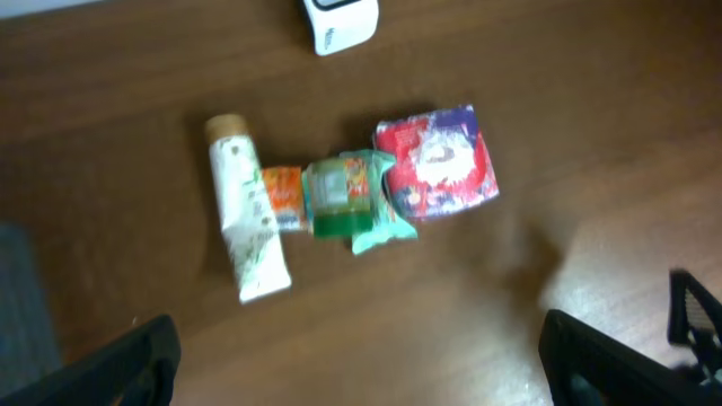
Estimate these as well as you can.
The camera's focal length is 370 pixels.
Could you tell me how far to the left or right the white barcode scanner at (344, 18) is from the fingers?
I'd say 2.2 cm to the left.

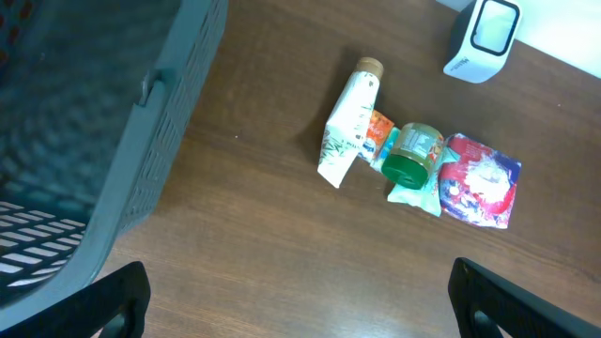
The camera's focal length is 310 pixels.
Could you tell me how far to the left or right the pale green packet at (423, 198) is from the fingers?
I'd say 19.2 cm to the right.

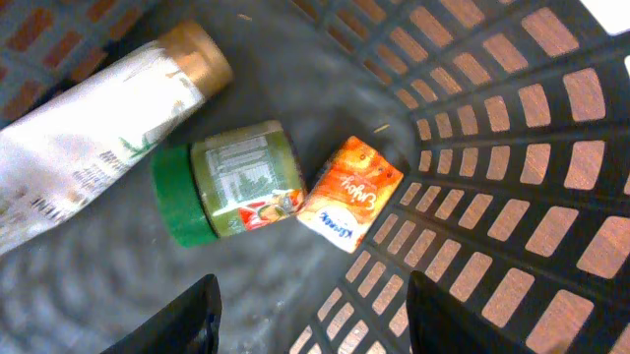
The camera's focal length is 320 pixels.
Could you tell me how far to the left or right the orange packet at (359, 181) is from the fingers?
I'd say 3.4 cm to the right.

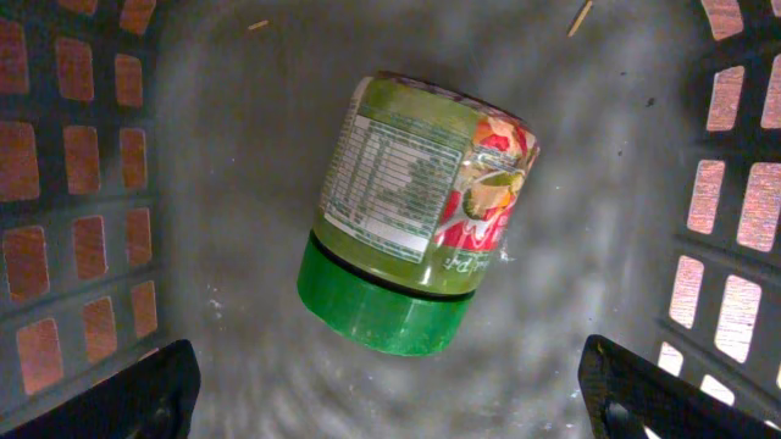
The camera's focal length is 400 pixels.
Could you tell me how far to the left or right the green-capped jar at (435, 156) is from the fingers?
I'd say 1.3 cm to the right.

